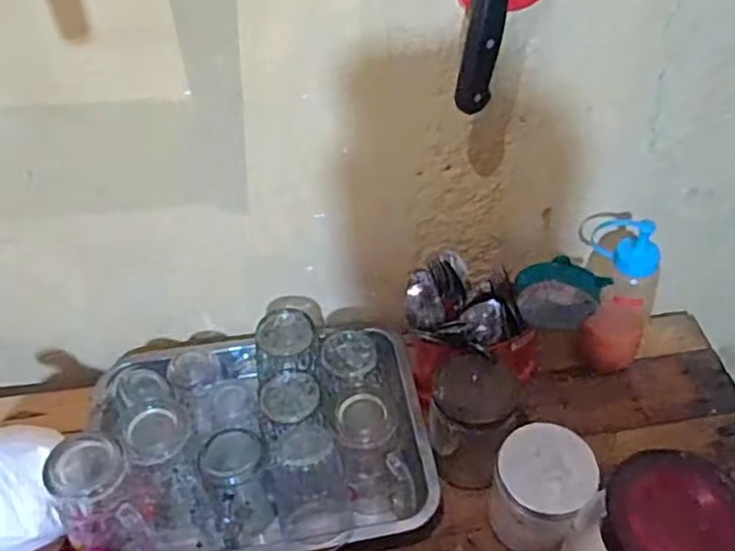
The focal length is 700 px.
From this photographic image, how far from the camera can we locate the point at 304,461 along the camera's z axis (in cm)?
60.7

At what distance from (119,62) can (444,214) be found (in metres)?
0.345

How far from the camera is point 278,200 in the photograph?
703mm

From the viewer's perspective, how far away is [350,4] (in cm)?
57.1

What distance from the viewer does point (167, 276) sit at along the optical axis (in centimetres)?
77.7

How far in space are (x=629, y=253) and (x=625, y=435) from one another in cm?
20.6

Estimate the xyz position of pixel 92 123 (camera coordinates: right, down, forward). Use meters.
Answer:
(-0.246, -0.136, 0.630)

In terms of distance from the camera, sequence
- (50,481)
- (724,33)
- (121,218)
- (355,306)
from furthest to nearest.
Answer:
(355,306)
(121,218)
(724,33)
(50,481)

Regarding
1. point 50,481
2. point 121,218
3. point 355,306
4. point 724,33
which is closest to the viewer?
point 50,481

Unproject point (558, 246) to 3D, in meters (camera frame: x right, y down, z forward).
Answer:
(0.211, -0.032, 0.778)

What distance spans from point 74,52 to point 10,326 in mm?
373

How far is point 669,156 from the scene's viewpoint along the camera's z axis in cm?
71.7

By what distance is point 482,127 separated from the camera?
2.194 feet

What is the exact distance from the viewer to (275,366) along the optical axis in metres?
0.707

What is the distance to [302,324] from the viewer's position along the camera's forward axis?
727 mm

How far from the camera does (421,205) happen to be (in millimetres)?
731

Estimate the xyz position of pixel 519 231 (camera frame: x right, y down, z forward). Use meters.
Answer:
(0.164, -0.047, 0.756)

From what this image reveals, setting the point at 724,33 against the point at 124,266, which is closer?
the point at 724,33

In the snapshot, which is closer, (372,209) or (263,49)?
(263,49)

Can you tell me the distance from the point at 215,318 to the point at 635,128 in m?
0.494

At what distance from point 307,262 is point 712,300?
1.700 feet

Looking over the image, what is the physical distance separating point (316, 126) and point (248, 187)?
9.2cm

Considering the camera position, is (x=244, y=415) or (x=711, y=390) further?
(x=711, y=390)
